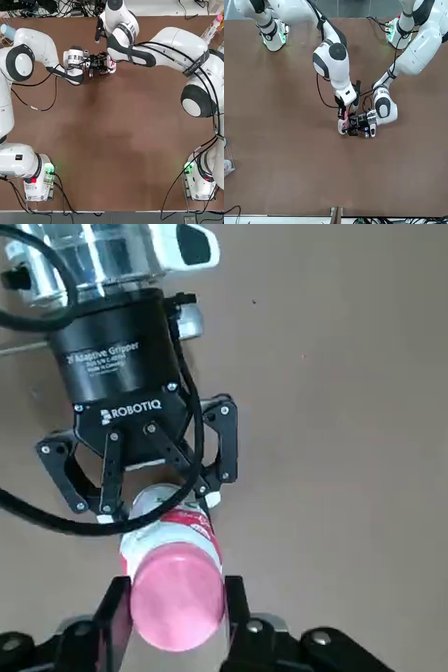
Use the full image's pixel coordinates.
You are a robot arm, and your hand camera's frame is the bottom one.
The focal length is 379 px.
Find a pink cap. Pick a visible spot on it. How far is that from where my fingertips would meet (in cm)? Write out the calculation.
Where the fingertips would meet: at (180, 591), depth ≈ 15.6 cm
Pink cap: at (177, 597), depth ≈ 15.8 cm
Ahead = object depth − fingertip depth = 15.8 − 15.6 = 0.2 cm
Right of the fingertips ≈ -0.2 cm
Down from the fingertips ≈ 0.3 cm
Total distance = √(ahead² + right² + down²) = √(0.2² + (-0.2)² + 0.3²) = 0.4 cm
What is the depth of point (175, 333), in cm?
23.6
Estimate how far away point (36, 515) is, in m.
0.18
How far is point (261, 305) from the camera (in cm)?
37.2
